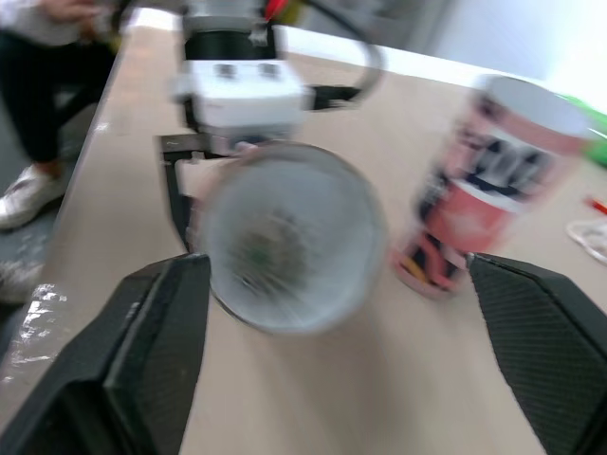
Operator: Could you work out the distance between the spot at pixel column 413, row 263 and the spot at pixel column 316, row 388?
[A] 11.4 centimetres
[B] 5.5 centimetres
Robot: [A]
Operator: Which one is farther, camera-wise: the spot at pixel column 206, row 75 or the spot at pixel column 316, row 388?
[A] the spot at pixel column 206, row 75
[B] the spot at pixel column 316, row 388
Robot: [B]
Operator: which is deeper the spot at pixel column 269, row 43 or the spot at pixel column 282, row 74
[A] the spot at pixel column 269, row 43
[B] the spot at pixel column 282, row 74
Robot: [A]
